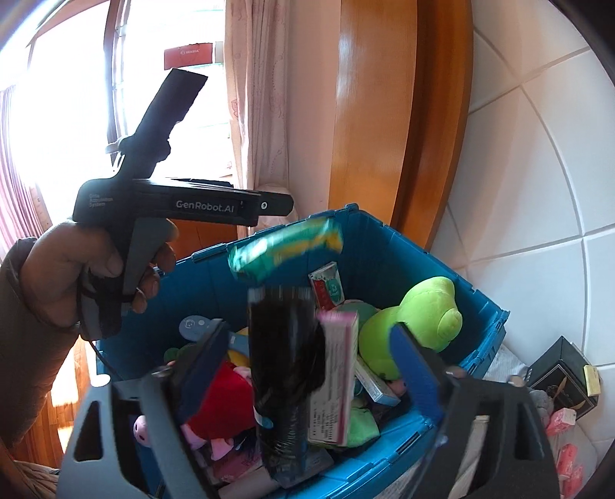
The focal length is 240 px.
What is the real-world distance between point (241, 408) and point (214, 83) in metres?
1.537

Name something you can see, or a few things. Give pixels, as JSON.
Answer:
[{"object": "black bottle", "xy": [282, 369]}]

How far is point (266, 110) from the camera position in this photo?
1.081m

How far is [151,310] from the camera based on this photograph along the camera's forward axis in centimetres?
33.2

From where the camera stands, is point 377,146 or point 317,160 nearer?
point 377,146

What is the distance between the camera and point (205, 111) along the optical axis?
1146 millimetres

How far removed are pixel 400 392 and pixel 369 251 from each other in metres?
0.315

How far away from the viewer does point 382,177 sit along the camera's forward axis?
2.140 ft

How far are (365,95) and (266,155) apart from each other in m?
0.813

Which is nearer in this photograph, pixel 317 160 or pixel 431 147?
pixel 431 147

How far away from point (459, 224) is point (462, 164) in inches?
7.46

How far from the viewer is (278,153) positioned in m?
1.280

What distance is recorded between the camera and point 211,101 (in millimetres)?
1115

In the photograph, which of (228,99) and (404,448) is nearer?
(404,448)

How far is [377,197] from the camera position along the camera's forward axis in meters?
0.699

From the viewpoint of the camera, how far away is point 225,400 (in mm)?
231

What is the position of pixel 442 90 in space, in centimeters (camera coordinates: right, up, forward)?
(34.4, 42.9, 40.8)

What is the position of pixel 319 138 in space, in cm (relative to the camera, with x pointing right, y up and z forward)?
(6.3, 59.9, 106.0)
